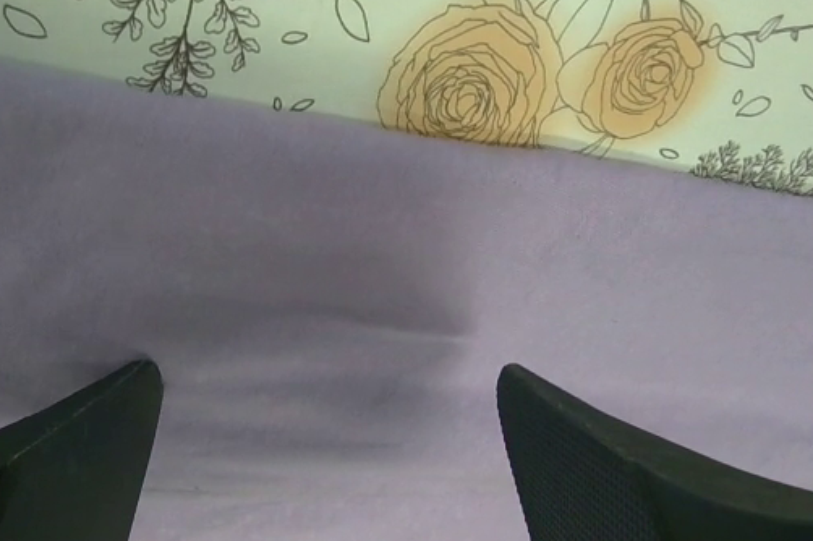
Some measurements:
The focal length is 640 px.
Counting pixel columns from the left edge, does the printed cream cloth at (663,34) come before the middle column?
=> no
Pushing the printed cream cloth at (663,34) leftward: does that bring it nearer the image centre?
=> yes
